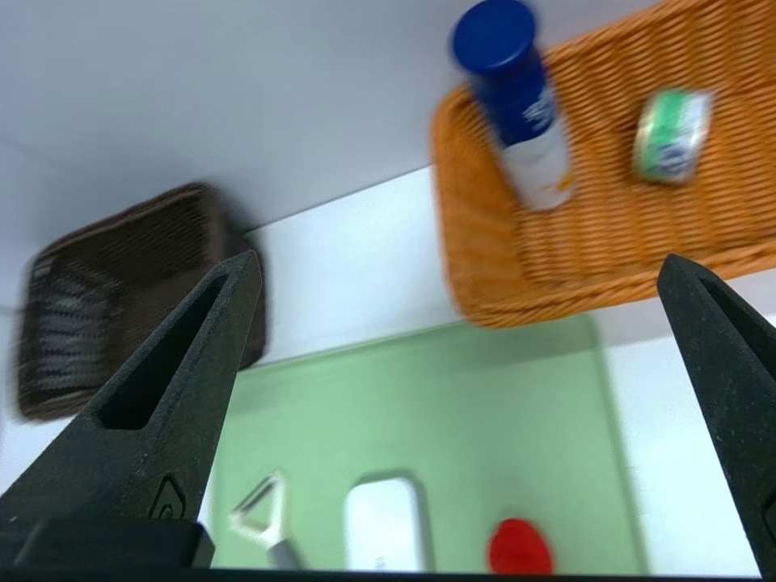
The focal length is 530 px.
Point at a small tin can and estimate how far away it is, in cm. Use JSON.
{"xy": [678, 110], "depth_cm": 34.4}
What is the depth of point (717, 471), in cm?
33.7
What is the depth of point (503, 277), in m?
0.41
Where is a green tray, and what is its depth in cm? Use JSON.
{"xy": [466, 406], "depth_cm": 42.3}
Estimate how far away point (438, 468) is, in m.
0.42
